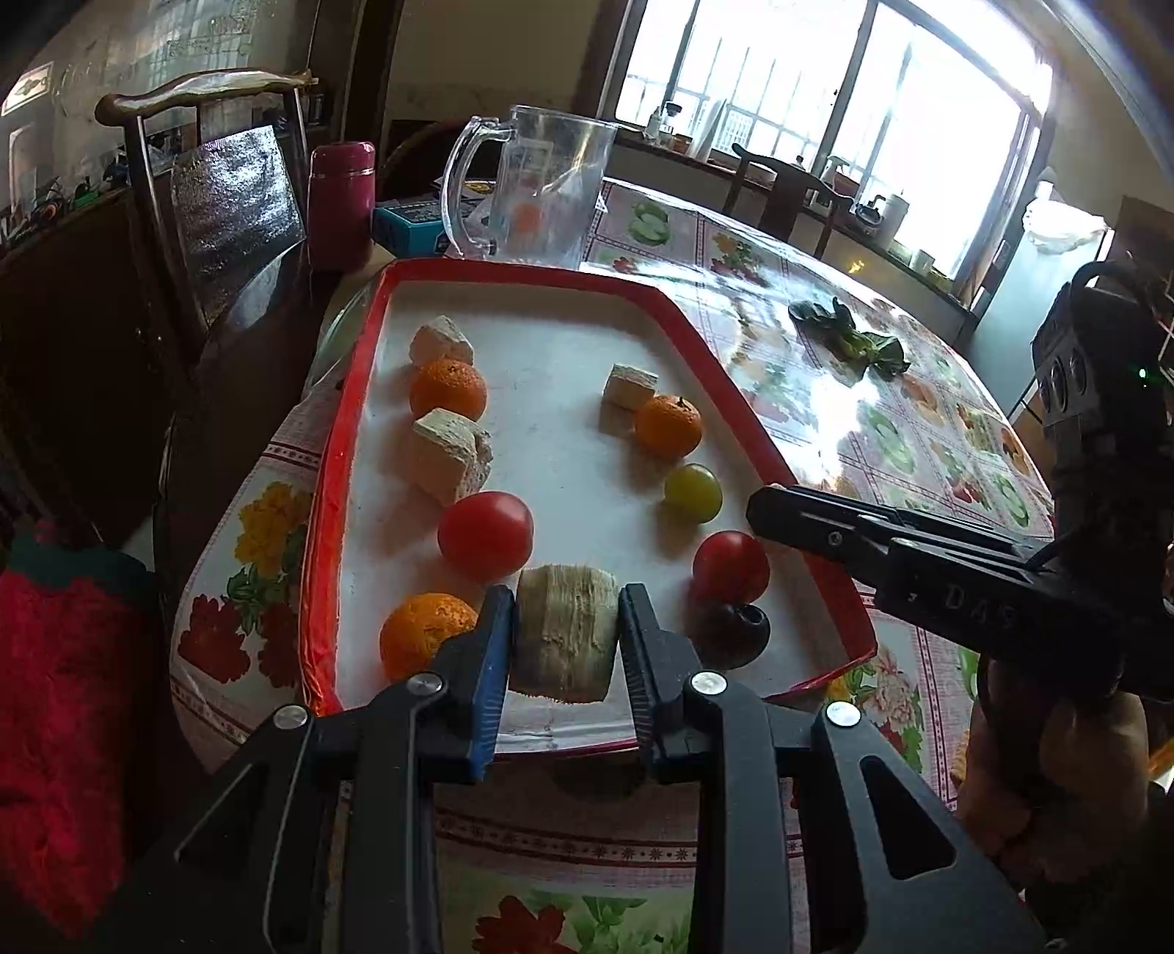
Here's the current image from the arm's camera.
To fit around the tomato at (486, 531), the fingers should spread 3 cm.
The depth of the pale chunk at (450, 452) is 17 cm.
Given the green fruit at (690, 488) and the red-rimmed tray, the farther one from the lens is the red-rimmed tray.
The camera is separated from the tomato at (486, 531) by 15 cm.
